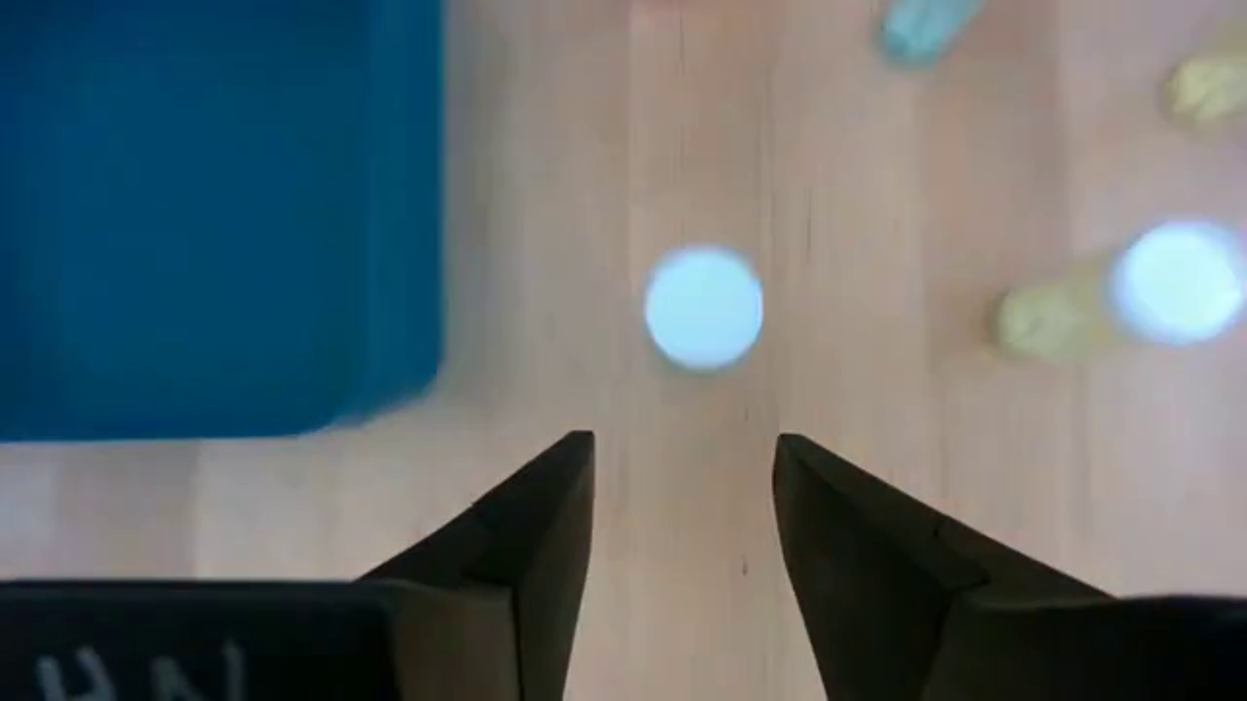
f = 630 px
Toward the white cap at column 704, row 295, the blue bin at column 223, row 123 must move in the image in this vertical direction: down.
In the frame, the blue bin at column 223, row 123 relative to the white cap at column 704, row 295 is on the left.
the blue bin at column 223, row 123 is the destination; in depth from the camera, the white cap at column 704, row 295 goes farther
